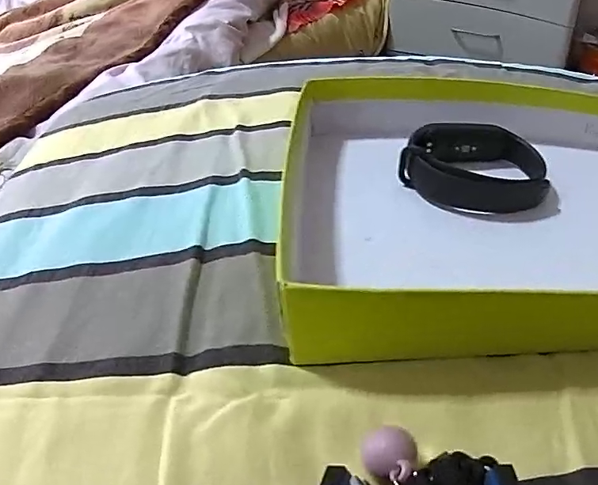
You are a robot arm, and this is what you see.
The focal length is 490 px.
Could you estimate how far the surface at x=184, y=422 is from the camera?
(A) 0.352m (B) 0.219m (C) 0.085m (D) 0.137m
D
Could you estimate how far the surface at x=492, y=13 is from the camera?
(A) 8.776m (B) 1.876m (C) 4.058m (D) 0.867m
D
Could you estimate how far the surface at x=576, y=85 is from the camera?
(A) 0.201m (B) 0.320m
B
Could you estimate how far the surface at x=213, y=327 is from the camera?
(A) 0.282m (B) 0.485m (C) 0.837m (D) 0.163m
D
